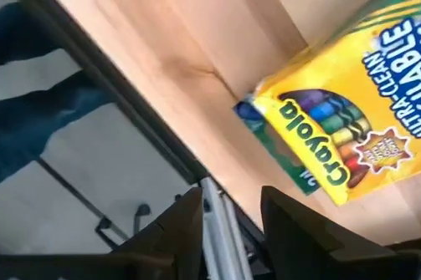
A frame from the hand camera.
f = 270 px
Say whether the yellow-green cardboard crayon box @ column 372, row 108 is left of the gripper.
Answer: nope
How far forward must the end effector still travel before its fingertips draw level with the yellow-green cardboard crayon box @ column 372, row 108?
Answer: In the gripper's forward direction, the gap from the tips to the yellow-green cardboard crayon box @ column 372, row 108 measures 0.8 in.
